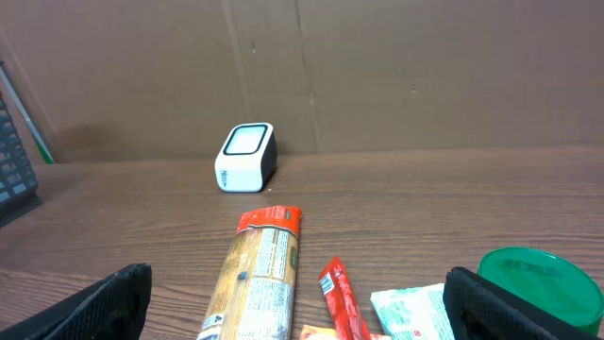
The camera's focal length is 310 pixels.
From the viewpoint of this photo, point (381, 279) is 32.4 centimetres away.
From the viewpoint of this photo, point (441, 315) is 24.4 centimetres away.
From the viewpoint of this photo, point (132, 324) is 8.6 centimetres away.
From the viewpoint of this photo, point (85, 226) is 52.8 centimetres away.
